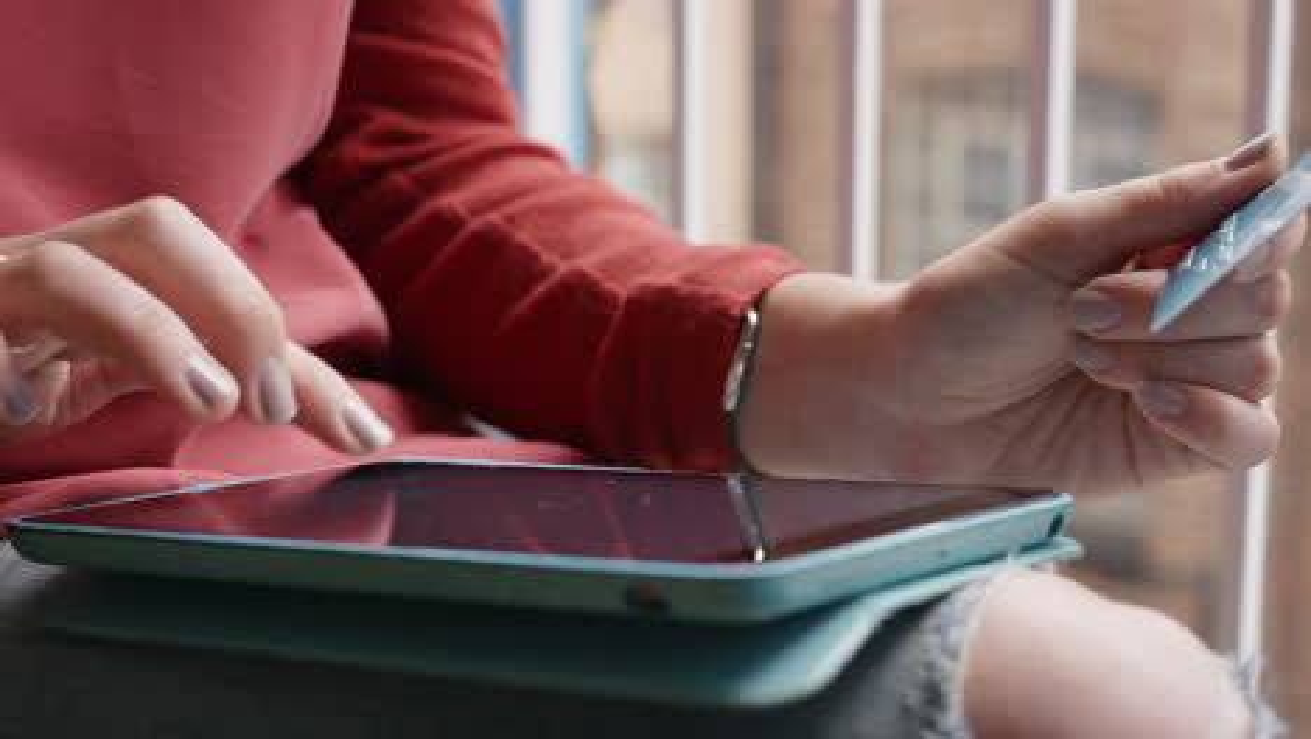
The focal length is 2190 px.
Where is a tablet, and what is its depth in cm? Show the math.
Position in the image: (556, 536)
Edges: (9, 527), (1051, 536)
Apparent size = sqrt((1051 - 9)**2 + (536 - 527)**2) = 1042 px
True size ~ 23.2 cm
Depth = focal length * true size / apparent size = 2190 * 23.2 / 1042 = 48.8 cm
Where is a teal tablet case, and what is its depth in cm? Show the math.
Position in the image: (511, 639)
Edges: (49, 622), (1074, 555)
Apparent size = sqrt((1074 - 49)**2 + (622 - 555)**2) = 1027 px
True size ~ 21.4 cm
Depth = focal length * true size / apparent size = 2190 * 21.4 / 1027 = 45.6 cm
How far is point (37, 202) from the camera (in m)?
0.63
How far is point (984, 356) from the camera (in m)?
0.67
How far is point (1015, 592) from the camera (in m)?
0.46
